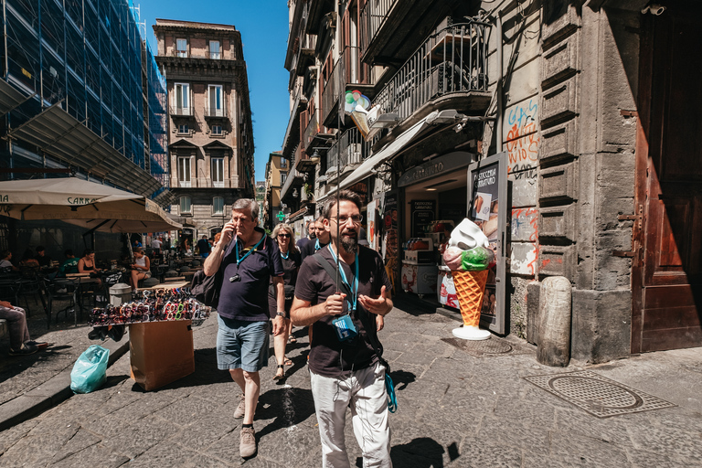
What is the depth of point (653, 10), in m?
4.039
